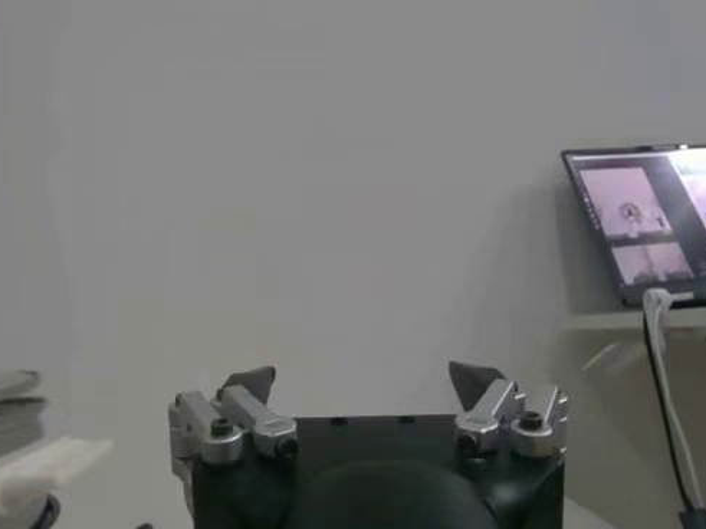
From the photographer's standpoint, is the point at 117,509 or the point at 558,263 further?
the point at 558,263

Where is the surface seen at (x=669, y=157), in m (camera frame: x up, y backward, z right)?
(0.168, -0.742, 0.496)

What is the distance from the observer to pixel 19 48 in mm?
613

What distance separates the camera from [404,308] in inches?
26.02

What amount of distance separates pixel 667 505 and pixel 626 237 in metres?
0.368

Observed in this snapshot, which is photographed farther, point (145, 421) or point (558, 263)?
point (558, 263)

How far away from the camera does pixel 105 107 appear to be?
0.621 m

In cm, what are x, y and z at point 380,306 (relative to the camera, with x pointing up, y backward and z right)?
(-5.9, -65.5, 3.7)

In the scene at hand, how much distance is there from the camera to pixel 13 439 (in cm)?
26.6

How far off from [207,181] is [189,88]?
0.135 metres

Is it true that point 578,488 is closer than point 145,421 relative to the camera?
No

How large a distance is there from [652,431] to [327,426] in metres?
0.628

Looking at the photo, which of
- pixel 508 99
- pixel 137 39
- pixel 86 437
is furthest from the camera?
pixel 508 99

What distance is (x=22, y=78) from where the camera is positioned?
23.94 inches

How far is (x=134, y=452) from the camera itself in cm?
58.0

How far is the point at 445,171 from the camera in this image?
69.8cm

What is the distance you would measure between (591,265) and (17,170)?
0.808 m

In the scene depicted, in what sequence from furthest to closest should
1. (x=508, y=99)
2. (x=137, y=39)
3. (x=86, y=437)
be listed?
(x=508, y=99), (x=137, y=39), (x=86, y=437)

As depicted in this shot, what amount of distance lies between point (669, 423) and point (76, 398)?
67.4 centimetres

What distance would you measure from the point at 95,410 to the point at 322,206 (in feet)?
1.272

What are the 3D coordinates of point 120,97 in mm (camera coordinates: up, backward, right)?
(222, -627, -309)

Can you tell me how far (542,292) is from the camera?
703 mm

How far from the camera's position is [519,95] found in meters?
0.739
